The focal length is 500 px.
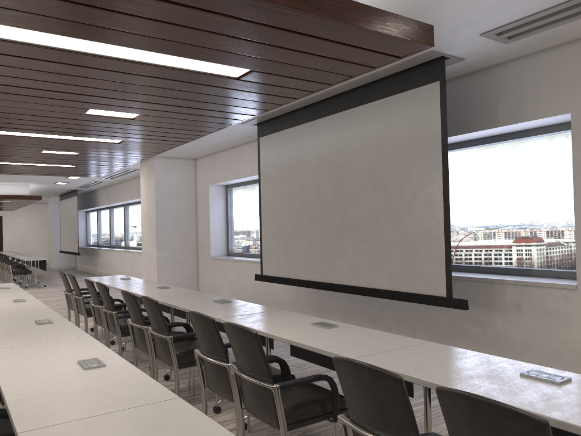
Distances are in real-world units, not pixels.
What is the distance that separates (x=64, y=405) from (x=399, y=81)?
4071mm

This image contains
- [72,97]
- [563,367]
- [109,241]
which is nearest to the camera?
[72,97]

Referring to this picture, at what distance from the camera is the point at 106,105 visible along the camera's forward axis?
158 inches

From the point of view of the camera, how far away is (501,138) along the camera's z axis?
16.7 ft

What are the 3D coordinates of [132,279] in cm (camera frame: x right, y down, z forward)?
(-224, 86, 714)

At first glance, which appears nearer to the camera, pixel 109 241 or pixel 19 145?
pixel 19 145

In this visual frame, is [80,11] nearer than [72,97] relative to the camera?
Yes

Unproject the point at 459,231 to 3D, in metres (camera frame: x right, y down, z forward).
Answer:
(1.88, 0.15, 5.59)

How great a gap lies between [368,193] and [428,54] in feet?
4.99

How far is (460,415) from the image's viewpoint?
5.16 ft

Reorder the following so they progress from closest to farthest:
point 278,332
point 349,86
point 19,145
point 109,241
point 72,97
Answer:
point 278,332 < point 72,97 < point 349,86 < point 19,145 < point 109,241

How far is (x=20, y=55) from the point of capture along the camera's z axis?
9.38 ft

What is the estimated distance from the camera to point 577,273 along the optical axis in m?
4.13

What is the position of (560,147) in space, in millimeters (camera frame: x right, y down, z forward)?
(2503, -656, 4658)

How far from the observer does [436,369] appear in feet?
7.54

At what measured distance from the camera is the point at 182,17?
240cm

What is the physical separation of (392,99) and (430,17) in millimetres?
1380

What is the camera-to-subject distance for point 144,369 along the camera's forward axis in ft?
17.4

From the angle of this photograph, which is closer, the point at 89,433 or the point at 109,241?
the point at 89,433

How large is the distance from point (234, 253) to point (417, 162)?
579 centimetres

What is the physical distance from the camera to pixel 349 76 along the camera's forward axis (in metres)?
3.42

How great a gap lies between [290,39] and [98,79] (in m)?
1.42

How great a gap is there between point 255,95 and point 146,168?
7056mm
